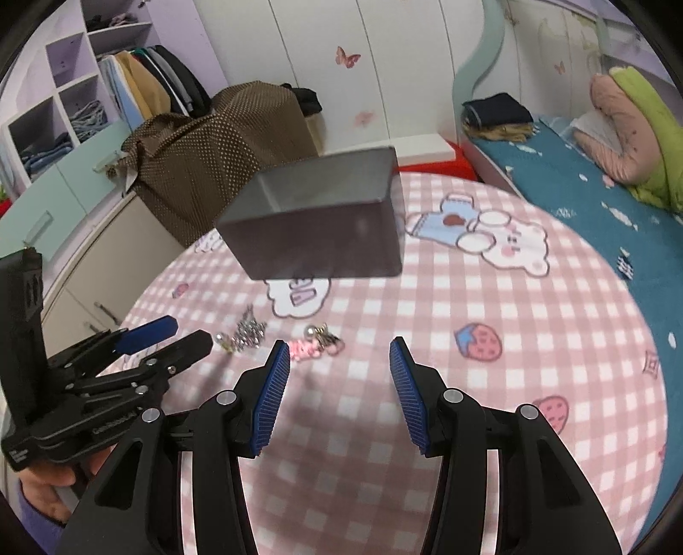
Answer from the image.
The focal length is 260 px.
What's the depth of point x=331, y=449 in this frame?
~12.8 cm.
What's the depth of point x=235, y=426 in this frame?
~6.7 cm.
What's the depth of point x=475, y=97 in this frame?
~98.4 cm.
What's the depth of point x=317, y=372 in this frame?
~16.5 cm.
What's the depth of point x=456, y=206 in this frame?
~23.5 cm.
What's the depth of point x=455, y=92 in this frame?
~99.0 cm.
